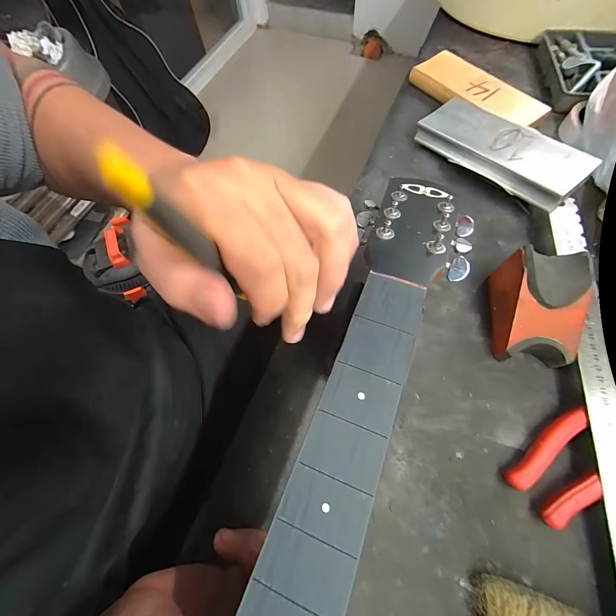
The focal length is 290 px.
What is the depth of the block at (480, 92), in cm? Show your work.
Endpoints: (420, 63), (533, 125)
Physical size ≈ 19.5 cm
Apparent size = √((533 - 420)² + (125 - 63)²) = 129 px
Distance = focal length · physical size / apparent size = 290 · 19.5 / 129 = 43.8 cm
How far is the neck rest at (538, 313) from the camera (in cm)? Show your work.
Endpoints: (554, 256), (554, 367)
Physical size ≈ 10.9 cm
Apparent size = 367 - 256 = 111 px
Distance = focal length · physical size / apparent size = 290 · 10.9 / 111 = 28.5 cm
